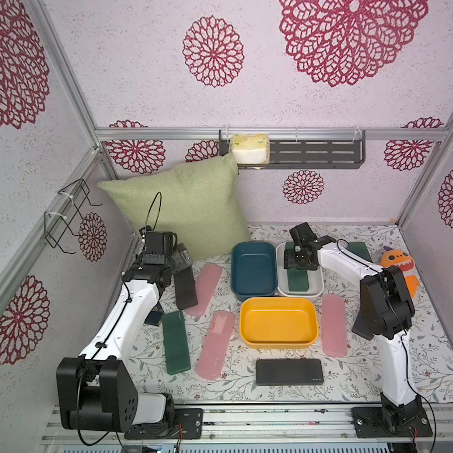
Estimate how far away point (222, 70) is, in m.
0.82
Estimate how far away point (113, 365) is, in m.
0.41
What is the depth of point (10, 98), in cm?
64.1
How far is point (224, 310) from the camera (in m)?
0.98
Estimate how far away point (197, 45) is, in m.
0.77
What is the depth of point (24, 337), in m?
0.69
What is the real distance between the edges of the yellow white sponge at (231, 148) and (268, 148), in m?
0.12
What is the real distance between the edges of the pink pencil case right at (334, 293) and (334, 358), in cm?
22.4
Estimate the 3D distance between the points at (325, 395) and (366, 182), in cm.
80.8
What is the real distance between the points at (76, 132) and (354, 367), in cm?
113.1
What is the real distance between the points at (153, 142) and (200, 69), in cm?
29.9
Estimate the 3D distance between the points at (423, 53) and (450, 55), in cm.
7.9
